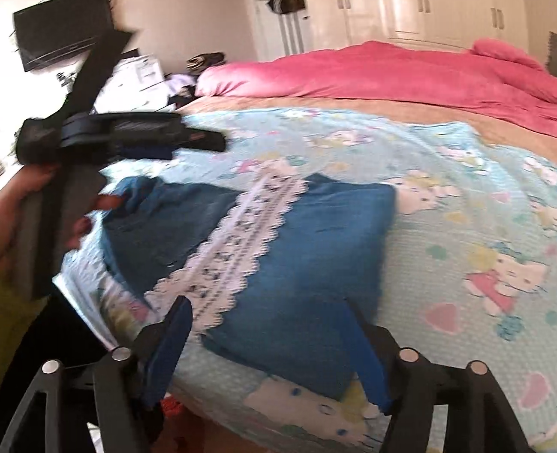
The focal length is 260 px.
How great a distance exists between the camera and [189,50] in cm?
203.9

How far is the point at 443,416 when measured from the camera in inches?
4.48

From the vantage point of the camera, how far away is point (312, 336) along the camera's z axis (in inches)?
7.02

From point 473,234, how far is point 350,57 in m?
0.83

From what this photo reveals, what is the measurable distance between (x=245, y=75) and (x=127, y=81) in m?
1.02

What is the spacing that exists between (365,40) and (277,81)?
6.783 feet

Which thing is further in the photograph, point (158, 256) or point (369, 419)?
point (158, 256)

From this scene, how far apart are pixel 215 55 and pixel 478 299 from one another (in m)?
2.65

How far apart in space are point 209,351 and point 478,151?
19.73 inches

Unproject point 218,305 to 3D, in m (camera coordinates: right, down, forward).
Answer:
(-0.049, 0.065, 0.205)

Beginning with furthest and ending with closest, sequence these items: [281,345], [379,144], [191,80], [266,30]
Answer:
[266,30]
[191,80]
[379,144]
[281,345]

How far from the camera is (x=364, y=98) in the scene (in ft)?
2.29

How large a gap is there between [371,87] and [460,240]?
63.4 cm

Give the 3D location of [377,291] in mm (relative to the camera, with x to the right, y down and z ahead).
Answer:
(77, 50, 190)

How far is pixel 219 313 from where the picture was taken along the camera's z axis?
201mm

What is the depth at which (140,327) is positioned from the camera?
223 mm

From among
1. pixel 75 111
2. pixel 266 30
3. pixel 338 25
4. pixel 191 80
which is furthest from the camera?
pixel 266 30

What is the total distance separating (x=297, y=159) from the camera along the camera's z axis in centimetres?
42.0

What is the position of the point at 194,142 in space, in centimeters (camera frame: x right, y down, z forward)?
(-6.1, -6.2, 17.8)

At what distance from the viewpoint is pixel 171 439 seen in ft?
1.21

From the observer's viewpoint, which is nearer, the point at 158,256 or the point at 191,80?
the point at 158,256

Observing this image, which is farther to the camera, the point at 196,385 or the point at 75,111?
the point at 196,385

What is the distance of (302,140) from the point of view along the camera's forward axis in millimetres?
479
